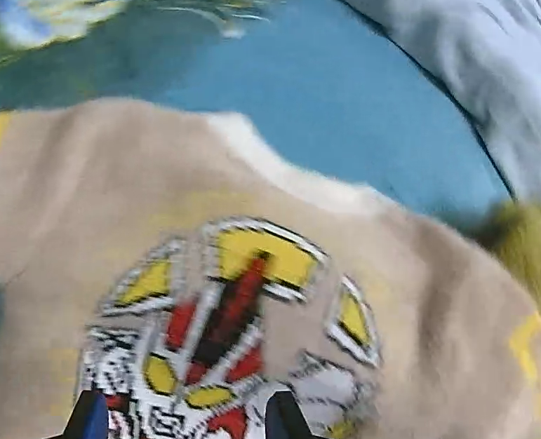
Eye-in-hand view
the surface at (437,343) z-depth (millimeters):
262
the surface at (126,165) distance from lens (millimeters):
259
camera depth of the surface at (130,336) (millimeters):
238
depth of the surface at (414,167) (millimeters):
421
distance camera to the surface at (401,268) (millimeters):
280
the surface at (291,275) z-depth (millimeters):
254
